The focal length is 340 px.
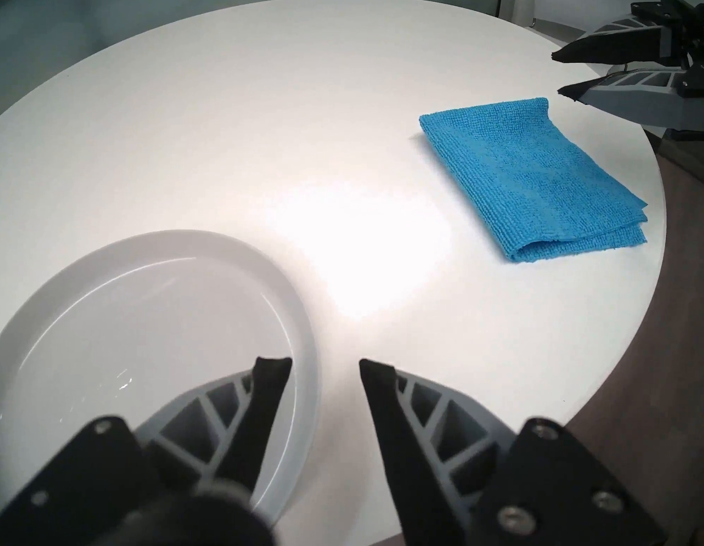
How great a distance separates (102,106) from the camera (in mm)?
369

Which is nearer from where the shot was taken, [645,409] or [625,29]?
[625,29]

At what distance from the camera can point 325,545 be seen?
0.381 ft

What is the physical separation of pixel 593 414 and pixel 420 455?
1.008m

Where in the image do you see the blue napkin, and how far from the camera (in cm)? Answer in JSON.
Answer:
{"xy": [526, 180], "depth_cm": 22.7}

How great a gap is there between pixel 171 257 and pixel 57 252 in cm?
10.3

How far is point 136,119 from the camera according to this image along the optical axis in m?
0.335

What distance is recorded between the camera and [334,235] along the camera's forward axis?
215 millimetres

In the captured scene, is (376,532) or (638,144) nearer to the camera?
(376,532)

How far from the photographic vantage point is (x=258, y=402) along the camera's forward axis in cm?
9.3

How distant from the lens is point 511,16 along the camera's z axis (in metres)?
1.581

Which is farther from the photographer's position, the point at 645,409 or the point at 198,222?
the point at 645,409

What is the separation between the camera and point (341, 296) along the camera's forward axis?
186 mm

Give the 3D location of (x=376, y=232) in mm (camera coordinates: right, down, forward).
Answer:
(16, -25, 216)

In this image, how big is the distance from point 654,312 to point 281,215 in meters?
1.283

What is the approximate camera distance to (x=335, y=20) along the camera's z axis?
1.692 feet

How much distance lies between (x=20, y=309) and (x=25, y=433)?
2.86 inches

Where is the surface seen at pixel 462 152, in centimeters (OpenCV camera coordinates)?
(7.7, -8.3, 23.5)
